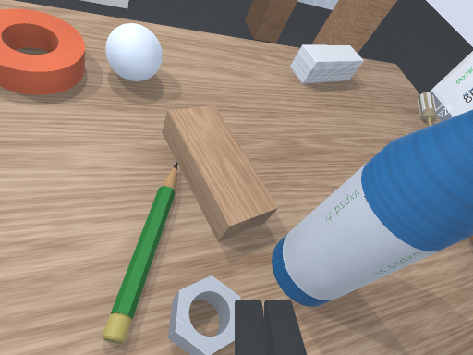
Operator: how to center the jaws on the spot at (45,116)? left or right, up or down, how much
A: right by 13.0cm, up by 6.6cm
B: left by 13.0cm, up by 6.6cm
C: right by 13.0cm, down by 6.6cm
D: left by 13.0cm, down by 6.6cm
Robot: B
Operator: fingers to the pencil at (140,263) how far
A: 13.4cm
B: 7.5cm
Robot: B
Operator: Is the screwdriver at (427,107) to your left, gripper-wise?
A: Yes
B: No
Robot: B
Operator: Quick one: fingertip distance to the bottle at (383,215)?
A: 6.0cm
B: 3.8cm
Robot: A
Operator: Find the left/right offset of the nut at (182,324) relative to the tips of the gripper.
A: right by 3.4cm
B: left by 3.4cm
Robot: B
